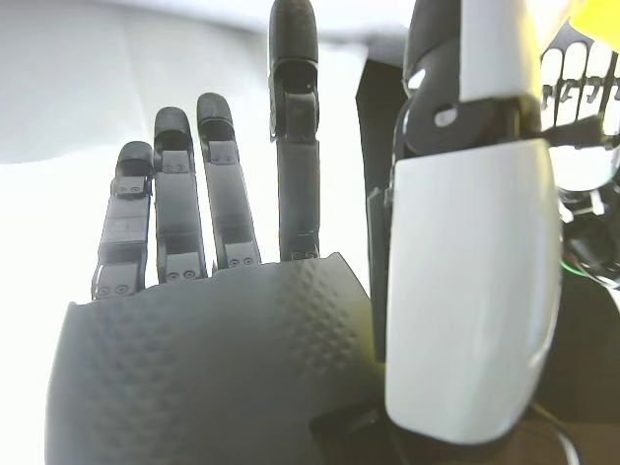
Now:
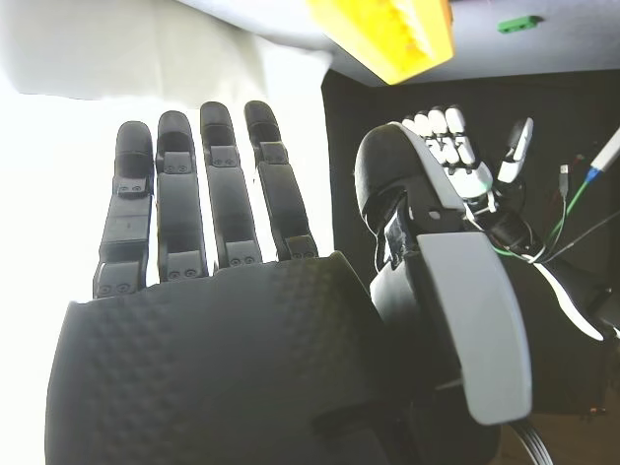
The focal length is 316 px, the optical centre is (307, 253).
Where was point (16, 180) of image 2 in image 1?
out of view
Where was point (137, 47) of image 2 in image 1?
[112, 82]
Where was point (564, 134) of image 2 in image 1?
out of view
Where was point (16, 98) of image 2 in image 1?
out of view
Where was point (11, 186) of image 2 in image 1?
out of view
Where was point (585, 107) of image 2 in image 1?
out of view
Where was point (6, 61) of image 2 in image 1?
out of view
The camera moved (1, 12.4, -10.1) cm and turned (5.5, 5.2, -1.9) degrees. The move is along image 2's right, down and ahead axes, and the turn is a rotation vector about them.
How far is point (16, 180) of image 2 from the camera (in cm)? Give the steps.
Match in image 1: out of view, so can't triangulate
Estimated depth ≈ 33.0 cm
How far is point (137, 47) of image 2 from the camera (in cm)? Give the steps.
Match in image 1: (112, 82)
Lens distortion: too large to triangulate
Estimated depth ≈ 39.6 cm
